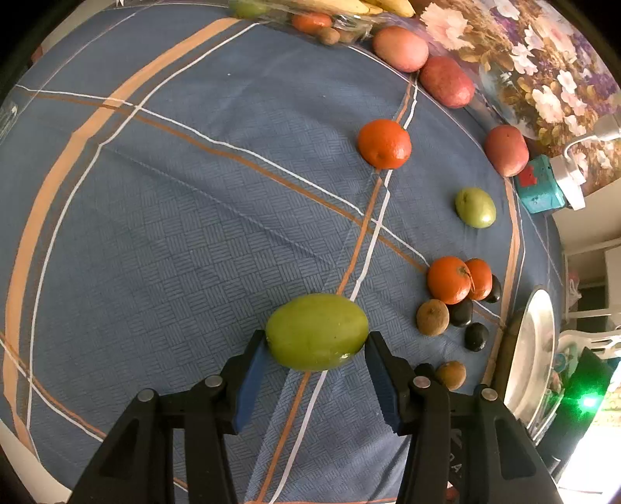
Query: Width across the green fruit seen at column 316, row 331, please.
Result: 4.9cm
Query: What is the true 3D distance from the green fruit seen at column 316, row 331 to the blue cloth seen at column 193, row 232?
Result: 8.4cm
